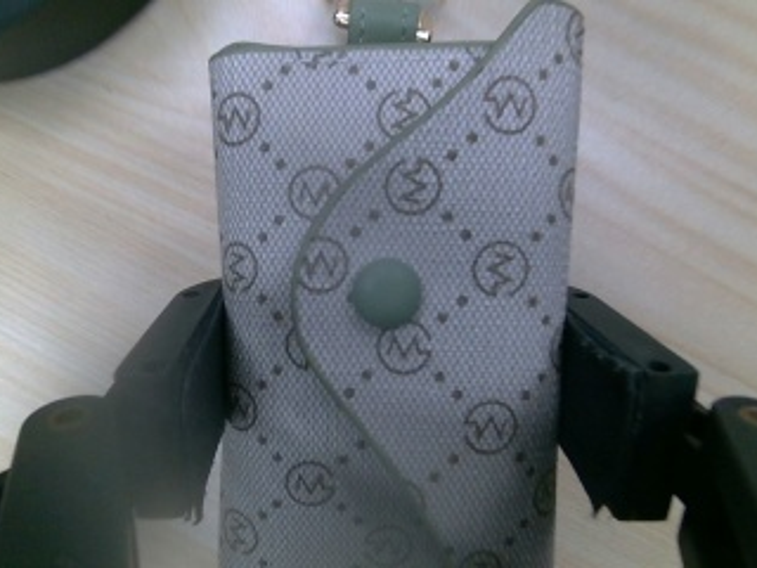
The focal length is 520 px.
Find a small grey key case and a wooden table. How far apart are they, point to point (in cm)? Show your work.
Small grey key case: pixel (400, 294), depth ≈ 7.6 cm
Wooden table: pixel (10, 294), depth ≈ 15.0 cm
Offset across the image ≈ 10.5 cm
Depth offset = 15.0 − 7.6 = 7.4 cm
Total distance = √(offset across the image² + depth offset²) = √(10.5² + 7.4²) = 12.8 cm
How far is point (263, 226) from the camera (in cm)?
8.0
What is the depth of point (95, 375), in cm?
15.2
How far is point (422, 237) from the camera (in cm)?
7.6
